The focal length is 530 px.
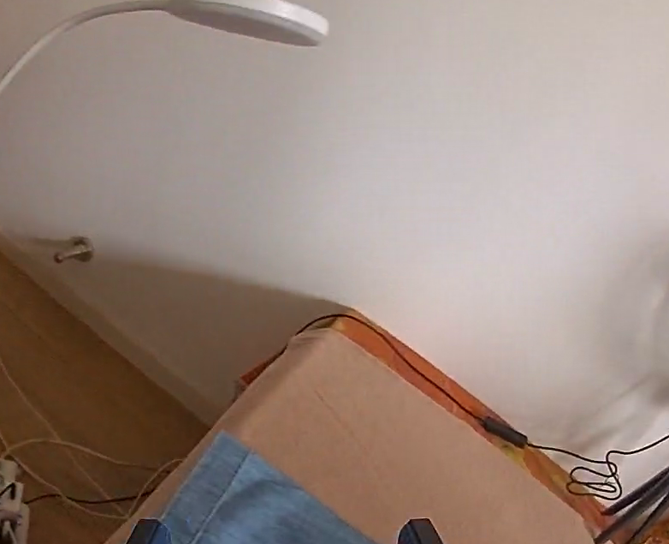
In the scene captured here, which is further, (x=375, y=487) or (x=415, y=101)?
(x=415, y=101)

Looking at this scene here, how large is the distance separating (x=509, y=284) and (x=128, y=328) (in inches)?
24.21

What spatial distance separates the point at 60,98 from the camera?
2.543 feet

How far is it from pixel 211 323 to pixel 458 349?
14.84 inches

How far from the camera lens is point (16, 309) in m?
0.870

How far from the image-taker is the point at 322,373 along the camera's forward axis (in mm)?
582

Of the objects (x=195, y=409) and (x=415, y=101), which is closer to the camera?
(x=415, y=101)

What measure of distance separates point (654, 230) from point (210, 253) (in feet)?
2.045

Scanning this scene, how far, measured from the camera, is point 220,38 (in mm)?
690

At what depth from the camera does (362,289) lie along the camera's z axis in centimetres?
73.1

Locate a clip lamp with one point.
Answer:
(247, 15)

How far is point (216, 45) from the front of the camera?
693 millimetres

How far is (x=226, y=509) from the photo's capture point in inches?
12.50

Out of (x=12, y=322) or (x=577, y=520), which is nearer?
(x=577, y=520)

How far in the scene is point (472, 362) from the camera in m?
0.714

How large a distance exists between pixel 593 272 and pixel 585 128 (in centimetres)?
18.4

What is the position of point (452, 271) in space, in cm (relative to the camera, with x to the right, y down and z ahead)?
(15.6, -0.5, 69.2)

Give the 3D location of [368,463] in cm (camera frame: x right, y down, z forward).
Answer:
(3.6, 19.0, 50.8)
